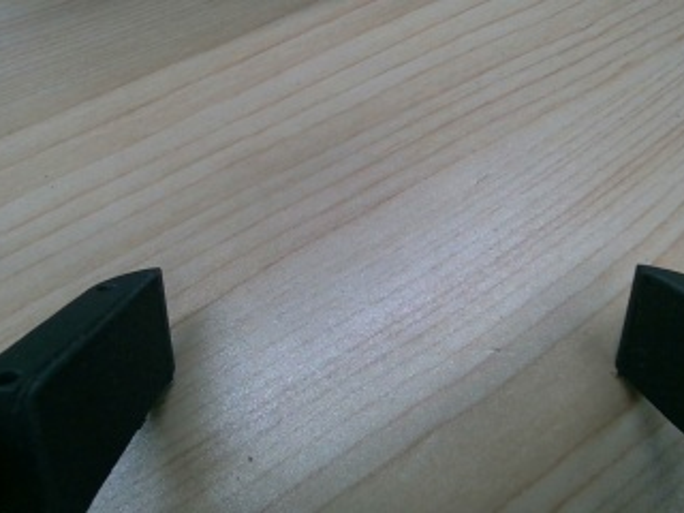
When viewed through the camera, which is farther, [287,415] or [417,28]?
[417,28]

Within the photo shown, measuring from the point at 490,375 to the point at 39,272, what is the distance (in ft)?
0.31

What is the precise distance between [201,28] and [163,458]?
113 millimetres

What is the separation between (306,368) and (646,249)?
77 mm

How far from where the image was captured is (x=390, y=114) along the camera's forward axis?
11.7 cm

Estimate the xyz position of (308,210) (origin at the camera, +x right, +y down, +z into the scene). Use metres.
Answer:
(-0.007, -0.010, 0.104)

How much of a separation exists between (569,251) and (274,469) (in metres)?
0.07

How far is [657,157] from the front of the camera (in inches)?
4.40

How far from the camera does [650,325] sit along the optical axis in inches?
2.76

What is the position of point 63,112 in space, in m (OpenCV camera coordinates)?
(-0.071, -0.037, 0.116)

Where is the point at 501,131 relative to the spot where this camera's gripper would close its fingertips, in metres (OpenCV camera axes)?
(0.029, -0.038, 0.003)

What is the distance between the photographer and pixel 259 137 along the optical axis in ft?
0.37

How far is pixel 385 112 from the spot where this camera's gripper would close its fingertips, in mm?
44

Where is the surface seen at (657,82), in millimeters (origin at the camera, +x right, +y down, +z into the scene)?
(85, -47, 124)

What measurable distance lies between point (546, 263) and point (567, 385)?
2.6 cm

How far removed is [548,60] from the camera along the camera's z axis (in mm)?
127

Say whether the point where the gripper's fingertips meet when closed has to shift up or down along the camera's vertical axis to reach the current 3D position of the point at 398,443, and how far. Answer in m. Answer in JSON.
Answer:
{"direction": "down", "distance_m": 0.026}

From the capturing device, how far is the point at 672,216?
0.339 ft

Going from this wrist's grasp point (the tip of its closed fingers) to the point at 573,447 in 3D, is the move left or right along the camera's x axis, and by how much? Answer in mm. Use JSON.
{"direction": "right", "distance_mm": 30}

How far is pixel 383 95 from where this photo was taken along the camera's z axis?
120 mm

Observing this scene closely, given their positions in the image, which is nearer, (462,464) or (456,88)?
(462,464)

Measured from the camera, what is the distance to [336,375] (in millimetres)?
87

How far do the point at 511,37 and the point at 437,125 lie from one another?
0.04m

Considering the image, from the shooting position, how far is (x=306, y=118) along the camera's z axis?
0.12m

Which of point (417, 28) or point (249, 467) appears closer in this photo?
point (249, 467)
